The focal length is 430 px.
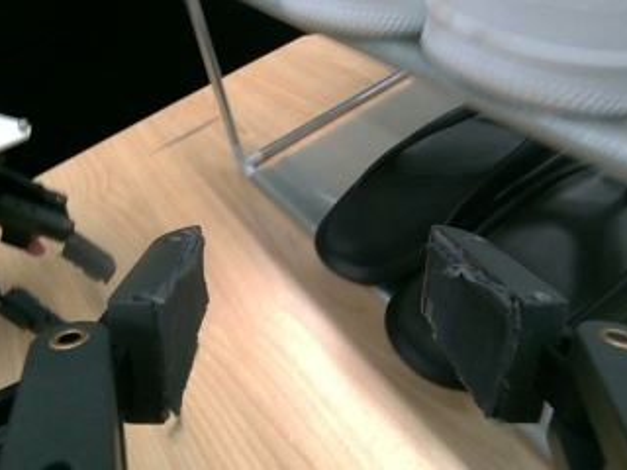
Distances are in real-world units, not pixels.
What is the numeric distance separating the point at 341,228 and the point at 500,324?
255 millimetres

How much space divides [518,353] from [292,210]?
0.321 meters

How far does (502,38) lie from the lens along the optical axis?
0.453ft

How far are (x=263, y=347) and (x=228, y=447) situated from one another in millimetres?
71

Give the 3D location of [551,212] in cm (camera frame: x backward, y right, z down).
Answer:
(-31.6, 16.9, -1.6)

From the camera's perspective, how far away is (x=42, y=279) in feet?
1.236

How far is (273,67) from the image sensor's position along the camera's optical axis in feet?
1.833

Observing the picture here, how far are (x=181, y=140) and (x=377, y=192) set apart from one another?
0.847ft

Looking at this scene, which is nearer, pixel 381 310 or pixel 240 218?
pixel 381 310

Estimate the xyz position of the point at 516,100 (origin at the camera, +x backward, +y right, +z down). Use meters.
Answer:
(-0.144, 0.066, -0.044)

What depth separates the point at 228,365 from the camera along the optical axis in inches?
12.09

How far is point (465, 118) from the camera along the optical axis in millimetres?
388

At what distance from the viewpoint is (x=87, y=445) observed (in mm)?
48

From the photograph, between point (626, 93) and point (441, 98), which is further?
point (441, 98)

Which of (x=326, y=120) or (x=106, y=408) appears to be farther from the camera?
(x=326, y=120)

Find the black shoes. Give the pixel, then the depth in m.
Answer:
[424,208], 0.330 m

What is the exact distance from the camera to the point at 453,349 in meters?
0.089

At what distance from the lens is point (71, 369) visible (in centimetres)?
5.9
